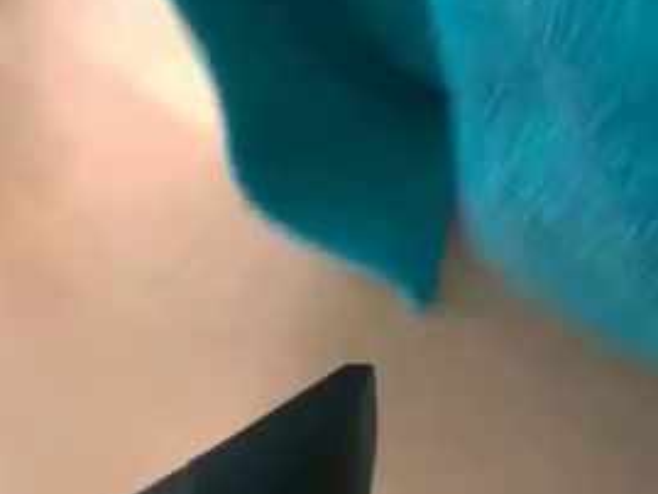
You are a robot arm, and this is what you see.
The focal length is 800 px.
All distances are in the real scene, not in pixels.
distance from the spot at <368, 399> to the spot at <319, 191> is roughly 0.102 metres
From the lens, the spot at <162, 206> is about 0.252 metres away.
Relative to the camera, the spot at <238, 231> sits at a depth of 0.239 metres.
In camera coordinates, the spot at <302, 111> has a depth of 0.187 metres.
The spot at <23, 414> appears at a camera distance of 0.194 metres.
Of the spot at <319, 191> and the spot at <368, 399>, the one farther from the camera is the spot at <319, 191>.
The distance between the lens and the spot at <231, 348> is 0.202 metres.
